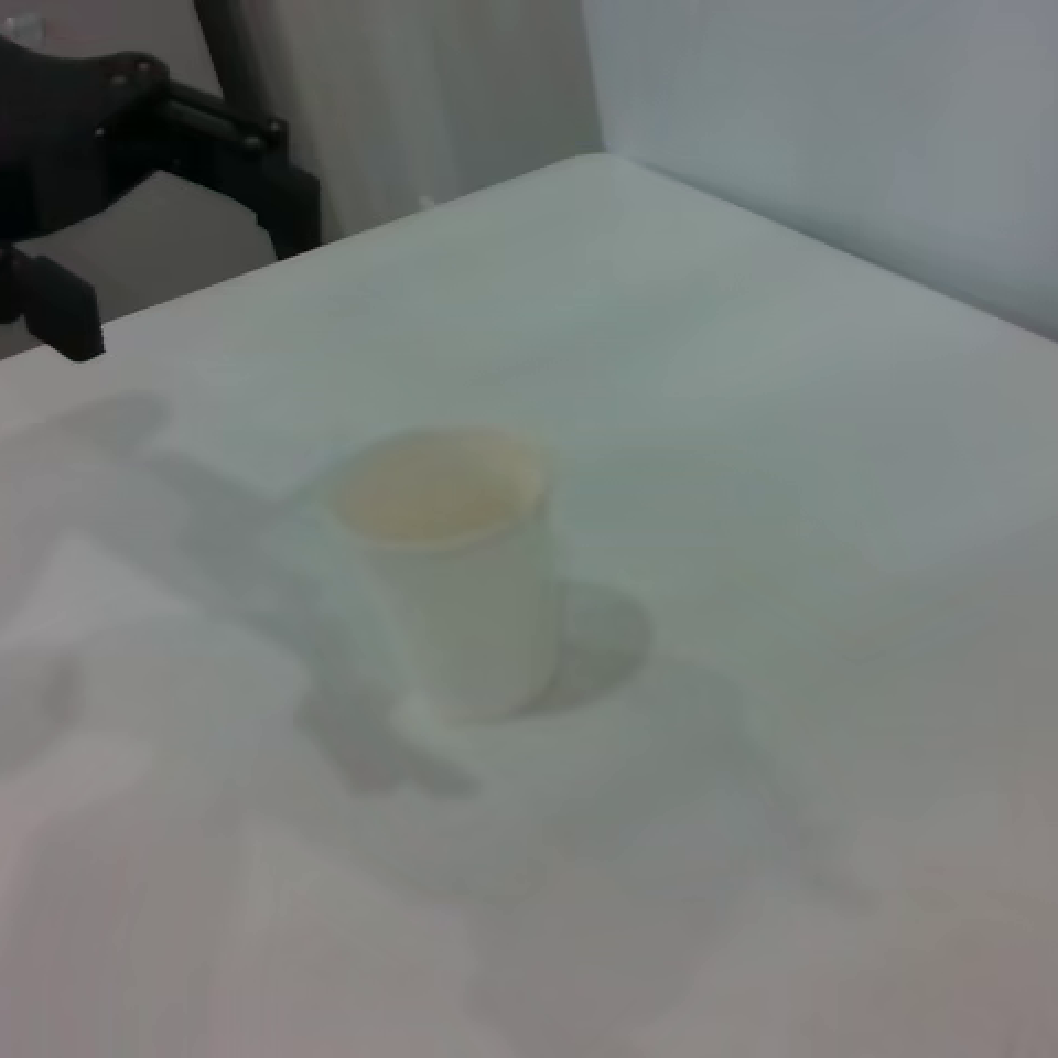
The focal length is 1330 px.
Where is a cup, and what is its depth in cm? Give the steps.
Position in the image: (439, 508)
Edge pixels: (436, 431), (458, 719)
Apparent size = √((458 − 436)² + (719 − 431)²) = 289 px
Real size ≈ 10.0 cm
Distance from the camera = focal length × real size ÷ apparent size = 1330 × 10.0 ÷ 289 = 46.0 cm
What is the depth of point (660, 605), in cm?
49.6
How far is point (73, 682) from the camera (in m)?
0.51
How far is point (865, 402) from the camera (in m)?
0.59
